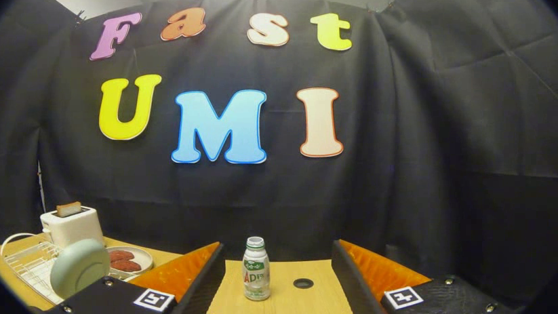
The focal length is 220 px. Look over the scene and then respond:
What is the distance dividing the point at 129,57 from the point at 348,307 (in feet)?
4.197

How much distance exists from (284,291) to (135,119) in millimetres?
849

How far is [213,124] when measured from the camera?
2.487ft

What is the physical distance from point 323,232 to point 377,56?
85.6 cm

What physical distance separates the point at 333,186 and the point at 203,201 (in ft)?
1.532

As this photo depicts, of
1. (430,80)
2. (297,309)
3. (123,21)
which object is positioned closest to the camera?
(297,309)

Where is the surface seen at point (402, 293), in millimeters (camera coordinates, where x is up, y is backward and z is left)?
(-65, -64, -51)

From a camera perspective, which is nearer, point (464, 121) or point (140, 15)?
point (464, 121)

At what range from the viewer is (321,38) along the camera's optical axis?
81.0 cm

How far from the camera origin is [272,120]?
0.775 meters

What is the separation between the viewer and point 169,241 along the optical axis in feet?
2.376

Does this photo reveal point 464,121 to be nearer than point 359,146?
Yes

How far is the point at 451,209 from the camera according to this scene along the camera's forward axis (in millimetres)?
525

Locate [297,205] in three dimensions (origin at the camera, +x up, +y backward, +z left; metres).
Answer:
(-0.198, -0.768, -0.067)

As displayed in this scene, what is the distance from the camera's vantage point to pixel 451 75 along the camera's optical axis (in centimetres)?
52.5

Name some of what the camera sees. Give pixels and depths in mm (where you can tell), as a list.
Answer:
- white wire dish rack (28, 264)
- pale green plate (79, 267)
- white toaster (71, 225)
- white bottle (256, 268): 400 mm

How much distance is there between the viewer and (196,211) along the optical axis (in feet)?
2.429

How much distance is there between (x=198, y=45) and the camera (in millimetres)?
765
